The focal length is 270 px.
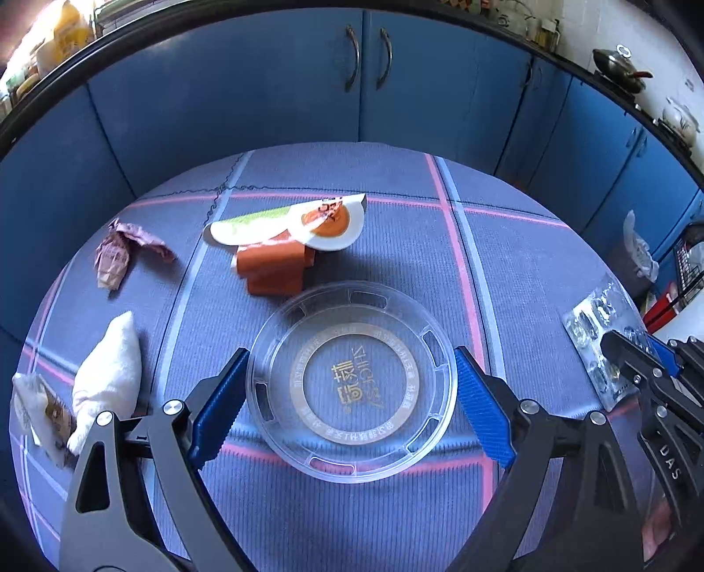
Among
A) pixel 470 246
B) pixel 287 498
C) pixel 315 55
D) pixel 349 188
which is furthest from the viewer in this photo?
pixel 315 55

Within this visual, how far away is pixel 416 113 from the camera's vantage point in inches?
18.43

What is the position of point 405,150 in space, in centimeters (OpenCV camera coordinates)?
(4.9, -11.9, 22.1)

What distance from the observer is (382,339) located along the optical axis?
0.405 ft

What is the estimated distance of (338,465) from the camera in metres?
0.095

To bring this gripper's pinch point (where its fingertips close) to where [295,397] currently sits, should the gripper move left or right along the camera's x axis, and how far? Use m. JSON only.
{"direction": "left", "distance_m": 0.024}

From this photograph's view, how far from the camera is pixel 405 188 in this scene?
191 millimetres

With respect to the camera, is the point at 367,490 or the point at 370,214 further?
the point at 370,214

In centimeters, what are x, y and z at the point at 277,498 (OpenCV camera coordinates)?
(-3.1, 9.1, 8.5)

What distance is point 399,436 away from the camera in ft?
0.336

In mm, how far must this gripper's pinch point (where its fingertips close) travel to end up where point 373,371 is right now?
17

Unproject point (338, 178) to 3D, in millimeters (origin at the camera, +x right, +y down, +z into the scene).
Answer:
(-10, -79, 195)

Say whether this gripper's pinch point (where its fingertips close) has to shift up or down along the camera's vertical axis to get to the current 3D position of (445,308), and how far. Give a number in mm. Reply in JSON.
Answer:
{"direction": "up", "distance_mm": 22}

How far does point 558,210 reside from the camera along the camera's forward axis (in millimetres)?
1046

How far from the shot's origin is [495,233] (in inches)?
6.71

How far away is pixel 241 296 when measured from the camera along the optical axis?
0.139m

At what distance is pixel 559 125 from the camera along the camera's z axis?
79.5 cm

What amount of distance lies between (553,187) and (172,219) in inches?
58.11

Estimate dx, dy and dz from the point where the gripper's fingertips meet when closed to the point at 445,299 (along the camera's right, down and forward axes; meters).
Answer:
(0.051, -0.026, 0.011)

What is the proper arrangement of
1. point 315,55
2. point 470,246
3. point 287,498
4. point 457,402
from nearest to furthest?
point 287,498 → point 457,402 → point 470,246 → point 315,55

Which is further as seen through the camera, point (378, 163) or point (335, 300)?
point (378, 163)

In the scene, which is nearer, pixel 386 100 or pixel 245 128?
pixel 245 128

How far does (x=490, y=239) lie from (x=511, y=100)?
850 millimetres

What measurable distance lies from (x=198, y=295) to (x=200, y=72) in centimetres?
27.0

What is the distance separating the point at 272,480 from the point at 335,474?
0.028m

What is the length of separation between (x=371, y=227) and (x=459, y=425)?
0.123 metres

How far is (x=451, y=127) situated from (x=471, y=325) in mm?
630
